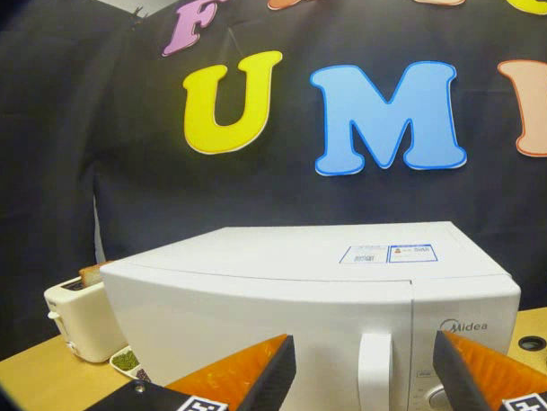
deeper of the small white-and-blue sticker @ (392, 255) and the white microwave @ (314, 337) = the small white-and-blue sticker
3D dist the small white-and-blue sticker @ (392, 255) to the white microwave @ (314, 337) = 0.11 m
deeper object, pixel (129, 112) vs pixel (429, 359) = pixel (129, 112)
